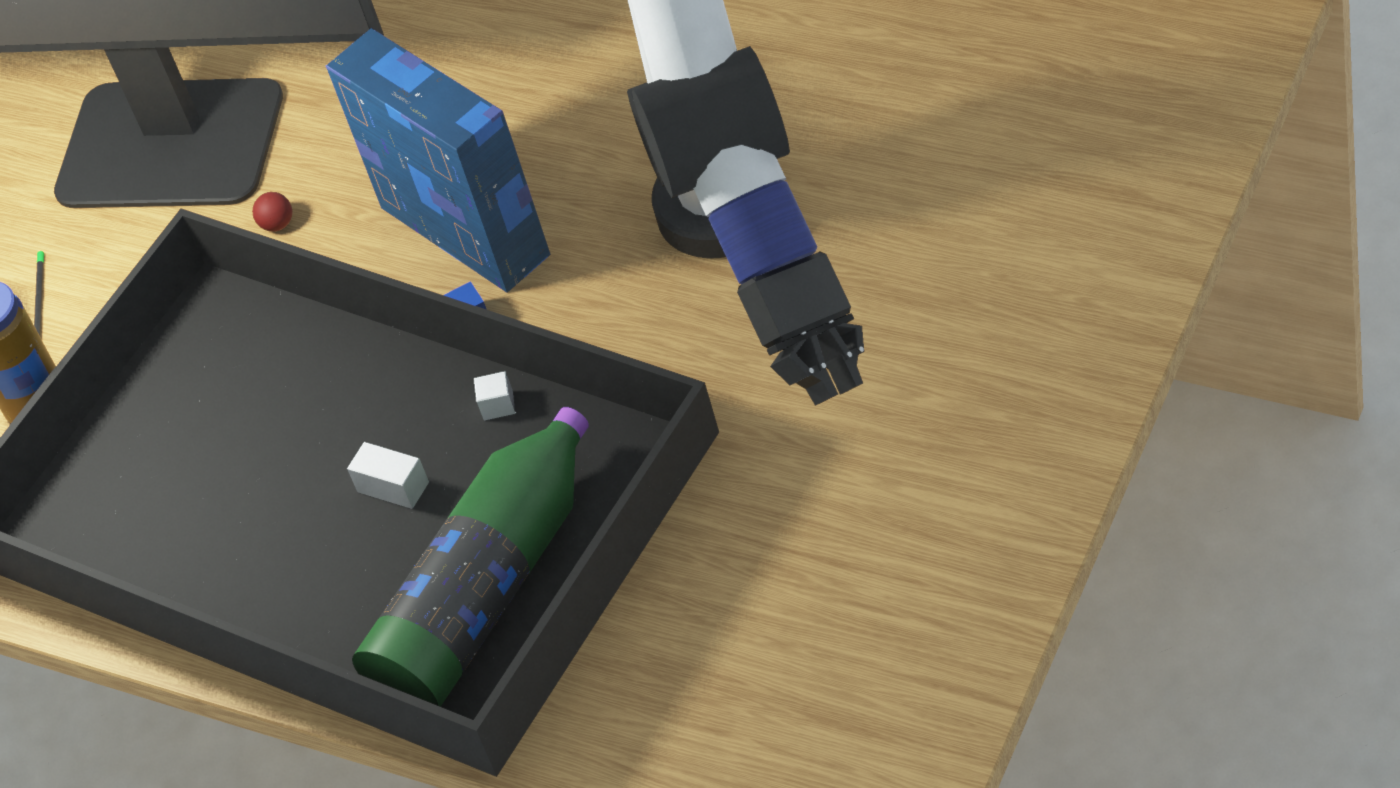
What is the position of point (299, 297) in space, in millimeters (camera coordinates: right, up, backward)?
(-393, 95, -3165)

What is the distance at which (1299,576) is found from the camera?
11.785 ft

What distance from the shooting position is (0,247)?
3.287 metres

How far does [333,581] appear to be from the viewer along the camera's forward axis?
9.647 feet

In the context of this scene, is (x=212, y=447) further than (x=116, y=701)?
No

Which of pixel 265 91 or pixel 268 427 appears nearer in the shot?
pixel 268 427

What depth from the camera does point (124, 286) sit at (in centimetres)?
311.7

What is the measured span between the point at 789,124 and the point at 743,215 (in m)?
0.542

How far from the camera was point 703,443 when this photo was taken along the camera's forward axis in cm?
294.7

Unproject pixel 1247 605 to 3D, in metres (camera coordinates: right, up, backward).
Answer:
(0.607, -0.235, -3.581)

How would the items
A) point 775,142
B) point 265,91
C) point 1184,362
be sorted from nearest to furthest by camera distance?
point 775,142 < point 265,91 < point 1184,362

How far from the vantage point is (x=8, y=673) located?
3837mm

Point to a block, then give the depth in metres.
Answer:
(494, 395), 3.002 metres

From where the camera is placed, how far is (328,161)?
3.278 m

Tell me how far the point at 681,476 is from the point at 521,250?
318mm

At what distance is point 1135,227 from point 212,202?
932mm

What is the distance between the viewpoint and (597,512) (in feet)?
9.627

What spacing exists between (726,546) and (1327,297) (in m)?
0.974
